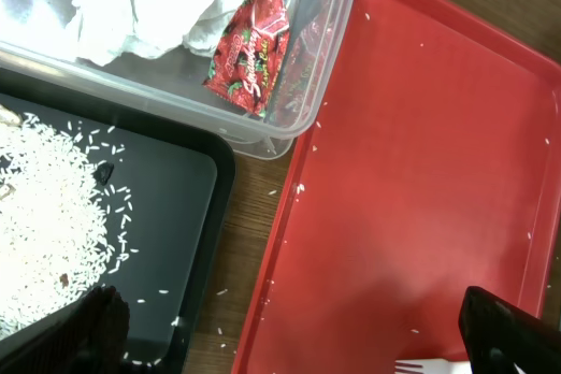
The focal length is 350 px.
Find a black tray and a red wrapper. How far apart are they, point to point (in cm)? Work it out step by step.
Black tray: pixel (177, 169), depth ≈ 26.8 cm
Red wrapper: pixel (252, 47), depth ≈ 27.3 cm
Difference across the image ≈ 11.1 cm
Depth difference = 27.3 - 26.8 = 0.5 cm
Straight-line distance = √(difference across the image² + depth difference²) = √(11.1² + 0.5²) = 11.1 cm
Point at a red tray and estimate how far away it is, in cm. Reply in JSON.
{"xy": [430, 160], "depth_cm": 33.7}
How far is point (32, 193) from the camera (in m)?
0.237
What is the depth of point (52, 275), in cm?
23.9
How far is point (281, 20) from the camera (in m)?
0.280
